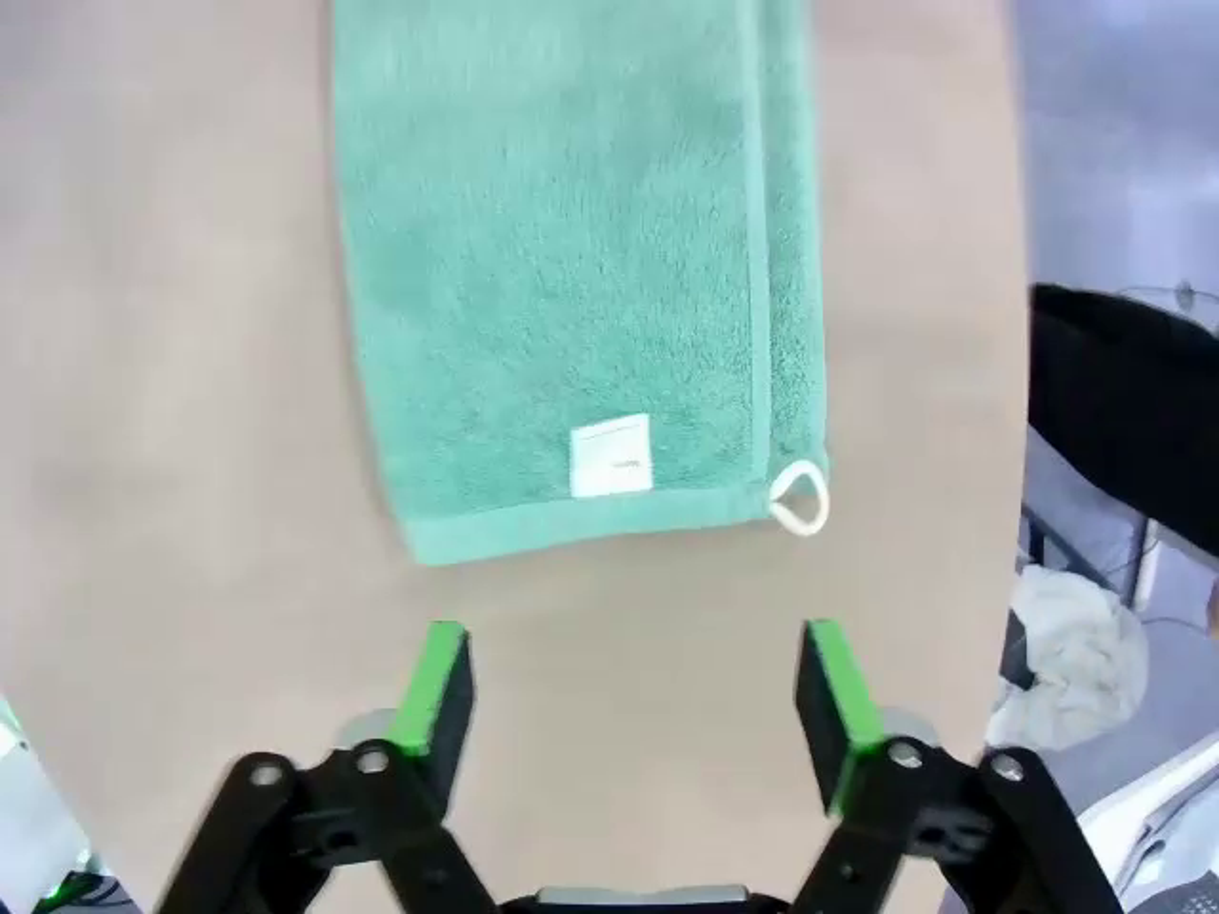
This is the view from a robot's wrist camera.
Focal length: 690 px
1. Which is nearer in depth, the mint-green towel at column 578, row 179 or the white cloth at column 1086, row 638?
the mint-green towel
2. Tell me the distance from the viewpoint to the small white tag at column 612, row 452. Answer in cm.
about 27.9 cm
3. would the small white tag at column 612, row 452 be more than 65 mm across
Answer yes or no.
no
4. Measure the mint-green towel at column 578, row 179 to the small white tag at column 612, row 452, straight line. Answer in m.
about 0.108 m
